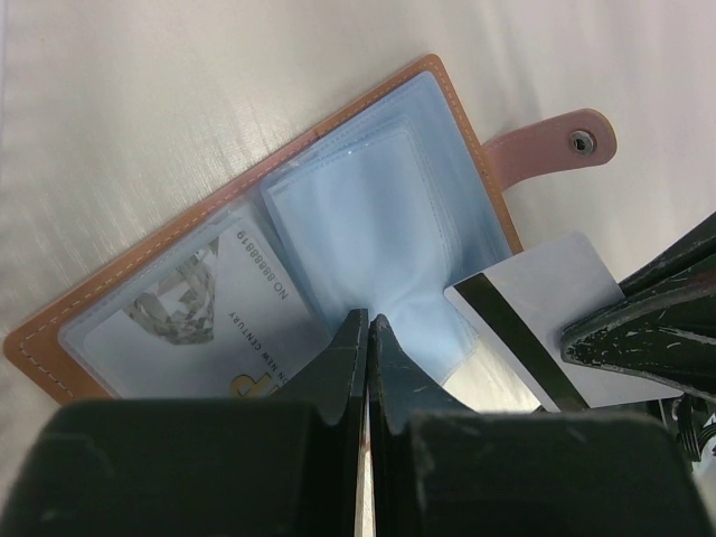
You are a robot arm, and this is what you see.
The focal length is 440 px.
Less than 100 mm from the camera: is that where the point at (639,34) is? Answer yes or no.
no

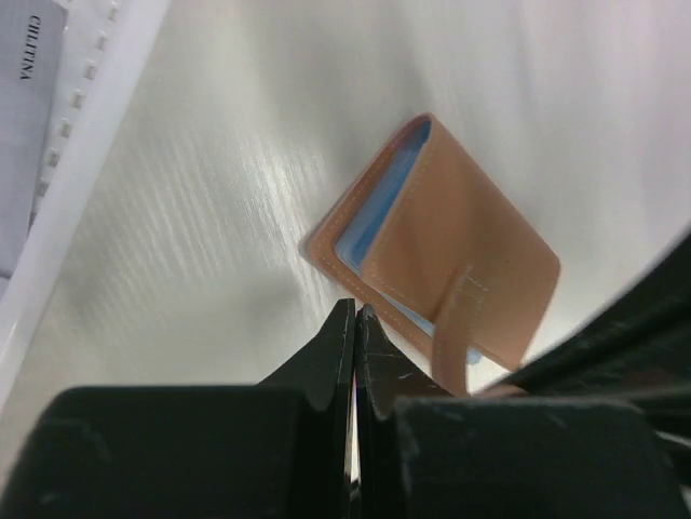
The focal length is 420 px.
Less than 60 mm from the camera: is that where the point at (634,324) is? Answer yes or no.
no

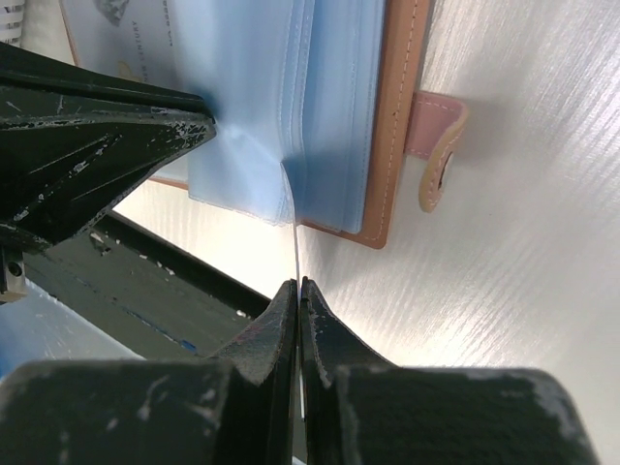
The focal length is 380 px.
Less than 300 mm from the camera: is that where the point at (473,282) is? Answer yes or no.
yes

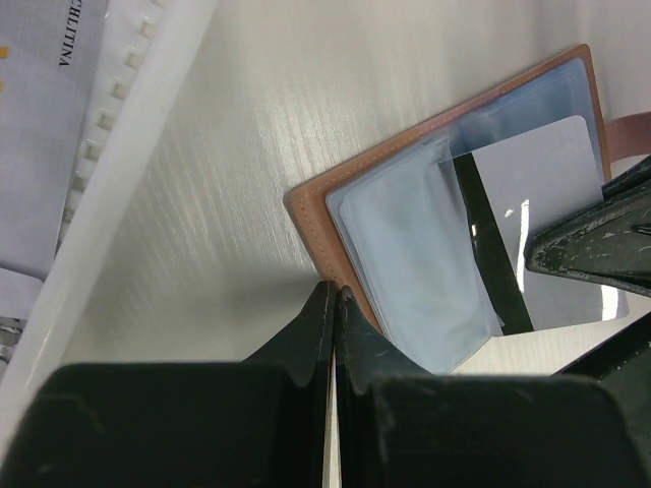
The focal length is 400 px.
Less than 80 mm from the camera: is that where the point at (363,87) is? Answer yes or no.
no

